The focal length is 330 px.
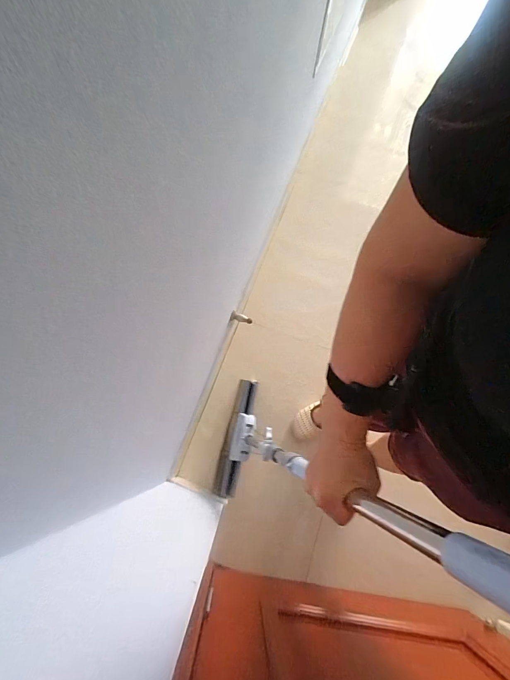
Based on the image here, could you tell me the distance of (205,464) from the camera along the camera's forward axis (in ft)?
3.500

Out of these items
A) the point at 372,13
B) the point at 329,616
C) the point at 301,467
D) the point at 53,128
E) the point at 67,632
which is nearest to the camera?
the point at 301,467

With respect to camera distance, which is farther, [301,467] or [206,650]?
[206,650]

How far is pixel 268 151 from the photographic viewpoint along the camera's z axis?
108.7 cm

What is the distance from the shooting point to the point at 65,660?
0.555 m

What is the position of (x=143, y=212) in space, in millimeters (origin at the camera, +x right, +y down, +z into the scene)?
(-304, -346, 892)

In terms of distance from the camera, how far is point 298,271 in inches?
51.23

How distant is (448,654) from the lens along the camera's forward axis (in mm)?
693

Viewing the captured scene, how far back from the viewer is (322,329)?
4.126ft

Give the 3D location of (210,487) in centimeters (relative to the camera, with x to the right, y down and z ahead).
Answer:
(-14.0, 46.3, 103.2)

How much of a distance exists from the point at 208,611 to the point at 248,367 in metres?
0.679

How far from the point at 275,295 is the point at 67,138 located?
802 millimetres

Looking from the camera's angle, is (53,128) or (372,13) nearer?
(53,128)

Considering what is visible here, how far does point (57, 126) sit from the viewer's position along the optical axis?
641mm

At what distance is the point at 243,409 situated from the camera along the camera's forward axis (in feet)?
3.659

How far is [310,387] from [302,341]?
0.597 feet

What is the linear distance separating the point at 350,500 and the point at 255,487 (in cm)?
92.1

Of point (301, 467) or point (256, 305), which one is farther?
point (256, 305)

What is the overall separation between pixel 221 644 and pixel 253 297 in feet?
3.264

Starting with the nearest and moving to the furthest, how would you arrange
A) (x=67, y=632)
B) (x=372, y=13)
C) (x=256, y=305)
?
(x=67, y=632) < (x=256, y=305) < (x=372, y=13)

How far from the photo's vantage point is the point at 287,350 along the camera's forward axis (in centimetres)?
123.8

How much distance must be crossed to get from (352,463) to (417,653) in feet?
2.132

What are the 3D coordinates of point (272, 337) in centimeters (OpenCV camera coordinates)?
(6.7, -1.0, 125.0)
